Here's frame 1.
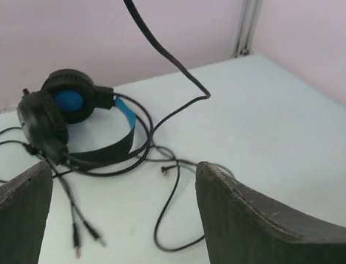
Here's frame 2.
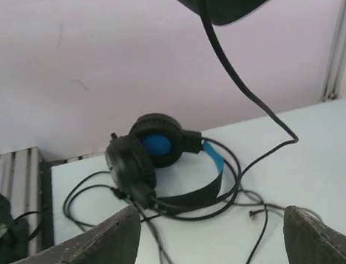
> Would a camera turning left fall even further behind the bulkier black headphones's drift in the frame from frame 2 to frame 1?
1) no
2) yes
1) no
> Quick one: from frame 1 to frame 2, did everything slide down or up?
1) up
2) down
2) down
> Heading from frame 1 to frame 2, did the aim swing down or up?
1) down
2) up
2) up
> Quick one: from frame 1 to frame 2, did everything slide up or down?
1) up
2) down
2) down
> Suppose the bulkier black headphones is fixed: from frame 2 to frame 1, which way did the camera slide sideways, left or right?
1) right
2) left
1) right
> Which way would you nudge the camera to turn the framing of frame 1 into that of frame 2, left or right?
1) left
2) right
1) left
